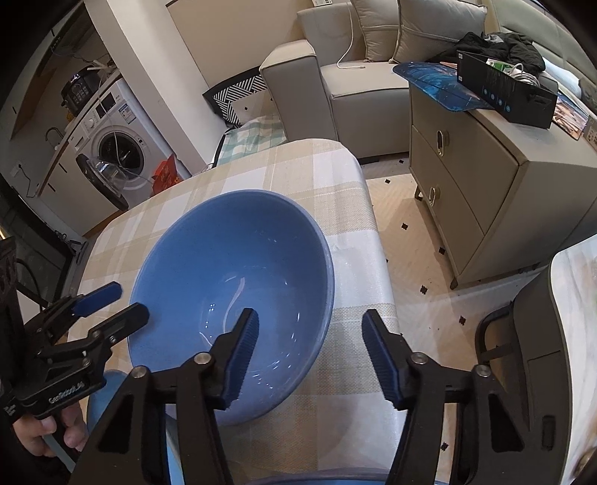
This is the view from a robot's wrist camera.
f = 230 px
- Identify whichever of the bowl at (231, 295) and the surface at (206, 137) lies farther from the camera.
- The surface at (206, 137).
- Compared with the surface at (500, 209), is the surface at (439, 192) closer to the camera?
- No.
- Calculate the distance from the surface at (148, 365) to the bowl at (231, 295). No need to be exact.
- My estimate is 10 centimetres.
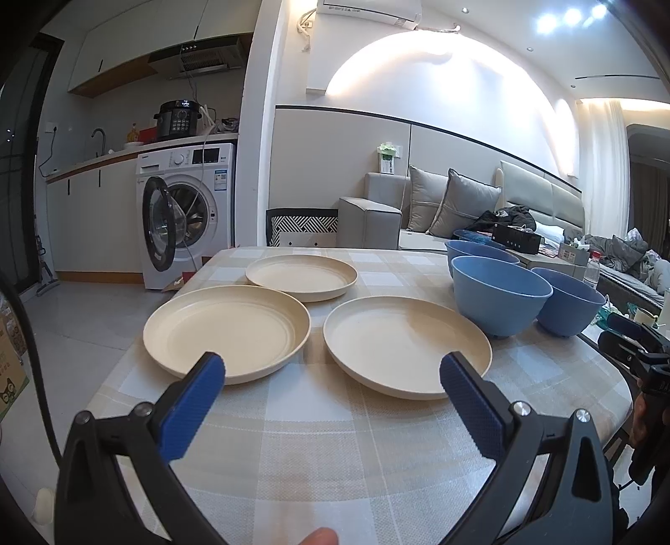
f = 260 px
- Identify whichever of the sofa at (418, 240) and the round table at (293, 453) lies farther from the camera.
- The sofa.
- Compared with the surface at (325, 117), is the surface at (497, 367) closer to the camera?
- Yes.
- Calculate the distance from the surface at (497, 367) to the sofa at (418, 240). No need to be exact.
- My estimate is 122 centimetres.
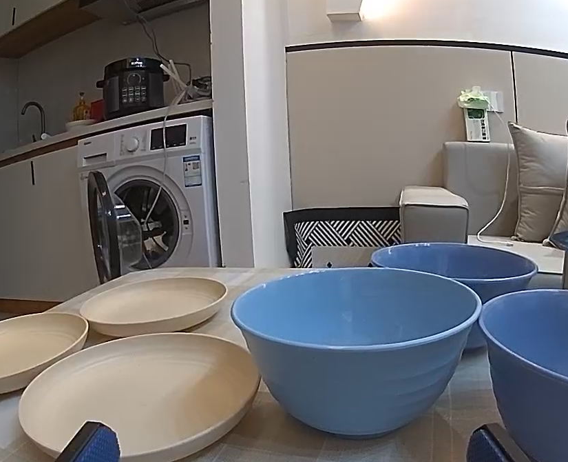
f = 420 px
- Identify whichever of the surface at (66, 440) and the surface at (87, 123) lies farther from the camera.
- The surface at (87, 123).
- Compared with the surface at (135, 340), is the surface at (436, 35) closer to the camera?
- No.
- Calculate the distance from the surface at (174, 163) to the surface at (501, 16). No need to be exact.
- My estimate is 159 centimetres.
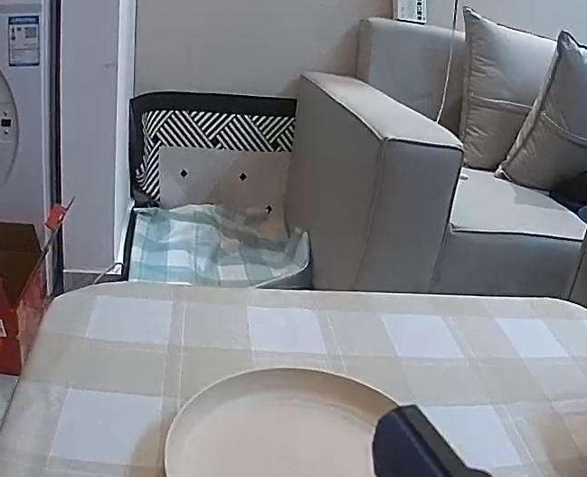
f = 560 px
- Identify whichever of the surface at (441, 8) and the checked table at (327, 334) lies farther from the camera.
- The surface at (441, 8).
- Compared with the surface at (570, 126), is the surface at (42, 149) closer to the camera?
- Yes.
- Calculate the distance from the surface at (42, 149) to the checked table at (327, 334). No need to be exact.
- My estimate is 86 centimetres.
